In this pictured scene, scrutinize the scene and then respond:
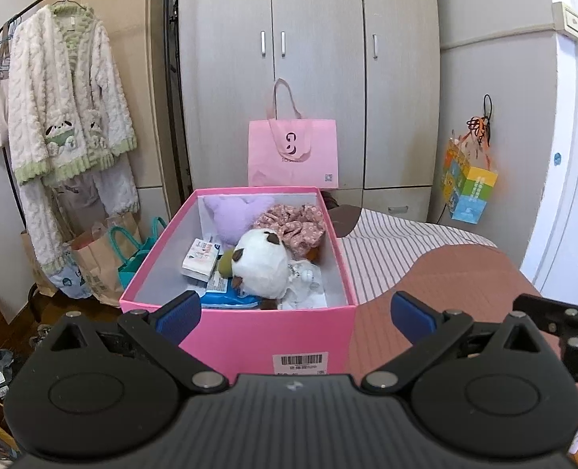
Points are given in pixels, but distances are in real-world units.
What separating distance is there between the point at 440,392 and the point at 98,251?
1191 millimetres

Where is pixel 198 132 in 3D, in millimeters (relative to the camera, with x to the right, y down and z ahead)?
(-343, -385, 1041)

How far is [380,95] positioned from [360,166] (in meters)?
0.304

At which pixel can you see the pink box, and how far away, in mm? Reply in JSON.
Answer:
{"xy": [265, 336], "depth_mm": 231}

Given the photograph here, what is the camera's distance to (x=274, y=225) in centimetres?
41.6

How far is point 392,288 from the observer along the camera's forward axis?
16.19 inches

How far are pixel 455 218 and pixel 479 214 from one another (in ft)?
0.291

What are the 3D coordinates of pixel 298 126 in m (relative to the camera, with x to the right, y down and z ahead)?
(0.035, -0.378, 0.997)

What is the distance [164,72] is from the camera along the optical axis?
1093mm

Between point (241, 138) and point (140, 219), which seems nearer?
point (241, 138)

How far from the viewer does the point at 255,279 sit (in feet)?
1.125

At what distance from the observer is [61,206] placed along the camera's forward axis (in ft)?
3.891

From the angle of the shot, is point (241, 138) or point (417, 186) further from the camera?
point (417, 186)

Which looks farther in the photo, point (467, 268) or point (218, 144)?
point (218, 144)

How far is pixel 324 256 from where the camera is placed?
37.9cm

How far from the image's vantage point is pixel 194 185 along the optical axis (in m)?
1.140

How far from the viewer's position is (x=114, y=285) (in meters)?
1.028

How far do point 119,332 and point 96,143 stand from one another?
3.593ft
